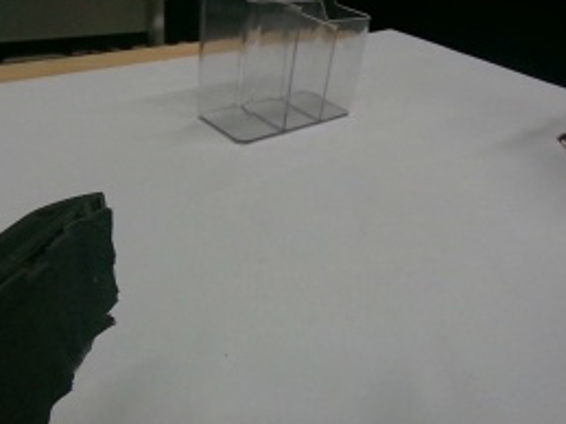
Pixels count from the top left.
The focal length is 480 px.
Is pixel column 523, row 123 out past 64 centimeters from the camera? Return a boolean.
false
Measured from the camera, is pixel column 501, row 7 farther than pixel column 324, row 167? Return a boolean.
true
From this vantage point, how far off is pixel column 337, row 285?
24.0 centimeters
Depth order question: does pixel column 27, row 7 come after pixel column 484, row 315 going away from the camera? Return a boolean.
true
Pixel column 158, row 154 is less than 70 centimeters from camera, true? Return a boolean.
true
